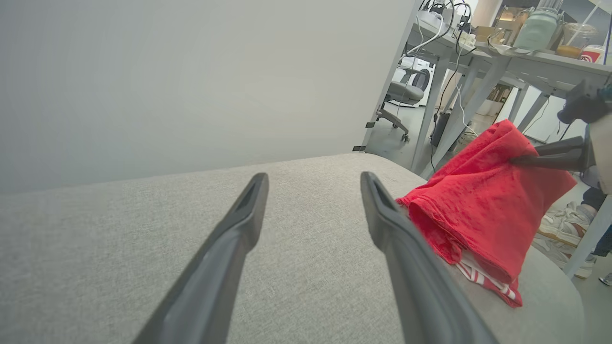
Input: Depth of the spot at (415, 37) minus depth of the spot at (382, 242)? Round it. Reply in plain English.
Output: Close to 75 centimeters.
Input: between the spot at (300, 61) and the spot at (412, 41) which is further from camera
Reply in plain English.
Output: The farther one is the spot at (412, 41).
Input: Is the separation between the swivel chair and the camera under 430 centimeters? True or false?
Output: true
